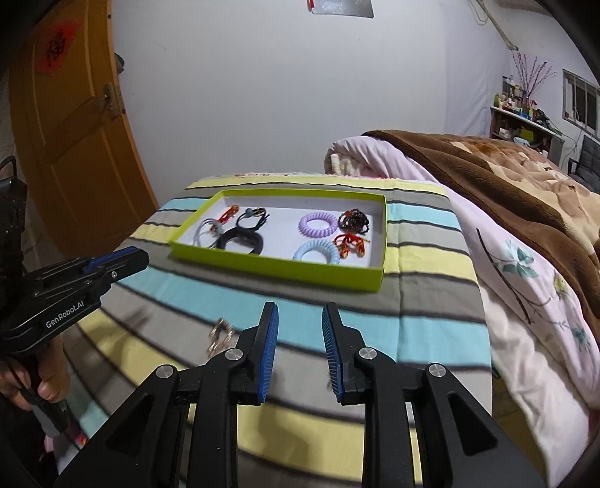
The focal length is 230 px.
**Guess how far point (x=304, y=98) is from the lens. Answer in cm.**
109.0

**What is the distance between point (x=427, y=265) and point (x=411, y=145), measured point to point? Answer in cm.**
47.9

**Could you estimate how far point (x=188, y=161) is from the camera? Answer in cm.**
117.0

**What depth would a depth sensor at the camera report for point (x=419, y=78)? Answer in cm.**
106.0

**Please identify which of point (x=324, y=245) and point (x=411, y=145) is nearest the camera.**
point (x=324, y=245)

